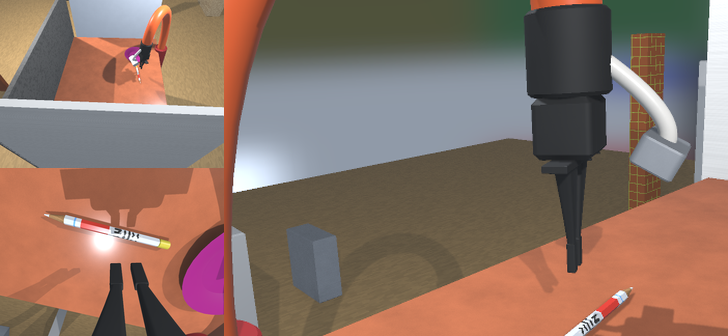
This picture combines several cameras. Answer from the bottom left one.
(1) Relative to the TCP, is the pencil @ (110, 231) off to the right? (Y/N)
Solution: N.
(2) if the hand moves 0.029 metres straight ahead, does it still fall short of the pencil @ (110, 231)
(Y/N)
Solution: Y.
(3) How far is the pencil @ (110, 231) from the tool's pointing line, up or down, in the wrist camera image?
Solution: Up 0.016 metres.
